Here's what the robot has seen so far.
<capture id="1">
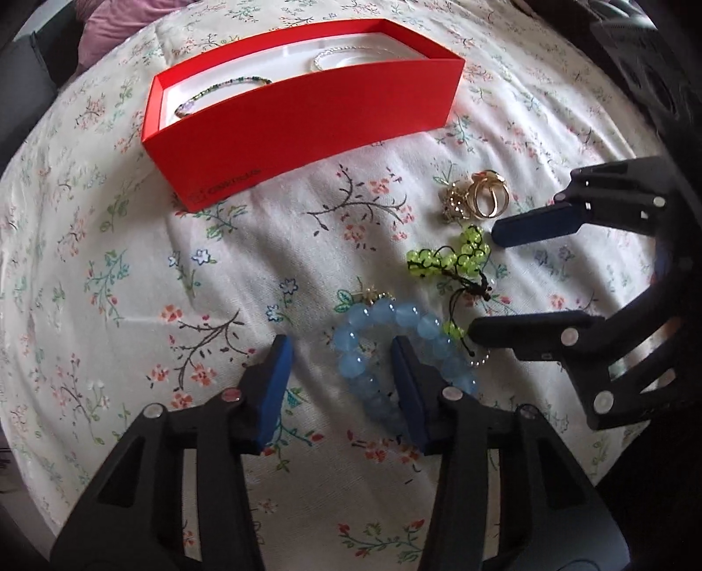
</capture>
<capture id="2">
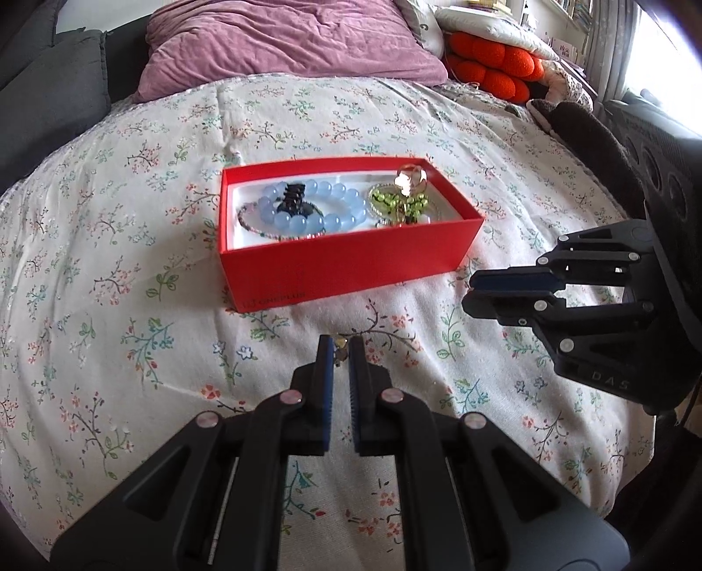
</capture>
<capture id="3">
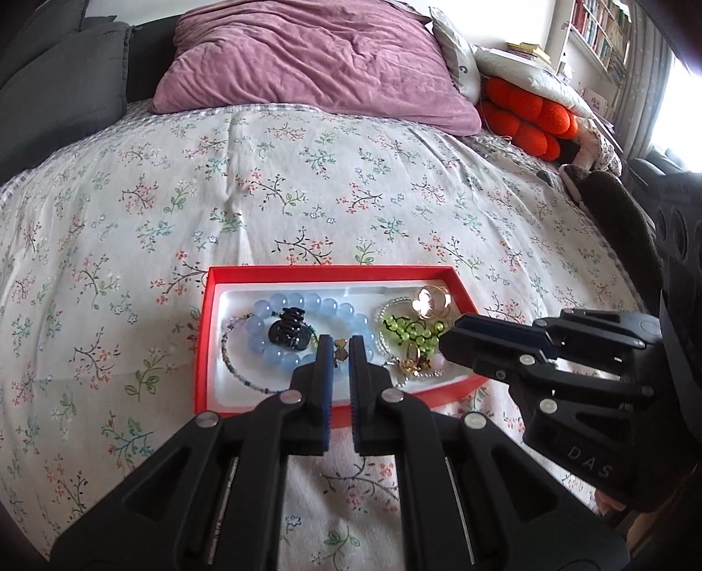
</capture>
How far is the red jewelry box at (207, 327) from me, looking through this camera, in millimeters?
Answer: 135 mm
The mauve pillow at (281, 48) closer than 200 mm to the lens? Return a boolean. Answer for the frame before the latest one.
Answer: false
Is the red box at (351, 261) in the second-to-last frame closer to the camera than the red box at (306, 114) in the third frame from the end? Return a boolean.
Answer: false
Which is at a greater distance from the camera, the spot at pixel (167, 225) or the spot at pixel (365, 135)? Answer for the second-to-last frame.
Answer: the spot at pixel (365, 135)
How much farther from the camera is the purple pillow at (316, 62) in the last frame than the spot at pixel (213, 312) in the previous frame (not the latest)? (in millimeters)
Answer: 276 mm
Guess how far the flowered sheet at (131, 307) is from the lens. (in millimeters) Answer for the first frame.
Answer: 112 mm
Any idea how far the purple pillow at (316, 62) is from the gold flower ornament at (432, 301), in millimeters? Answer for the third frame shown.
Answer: 544 mm
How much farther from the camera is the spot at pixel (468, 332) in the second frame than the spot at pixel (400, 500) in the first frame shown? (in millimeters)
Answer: 94 mm
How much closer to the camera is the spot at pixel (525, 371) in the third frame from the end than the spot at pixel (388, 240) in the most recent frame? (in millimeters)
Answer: 172 mm
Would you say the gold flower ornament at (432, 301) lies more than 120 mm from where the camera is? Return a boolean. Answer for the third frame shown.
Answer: true
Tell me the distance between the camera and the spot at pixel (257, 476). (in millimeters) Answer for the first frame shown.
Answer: 89 mm
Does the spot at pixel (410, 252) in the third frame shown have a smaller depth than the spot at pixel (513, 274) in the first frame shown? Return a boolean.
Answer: false
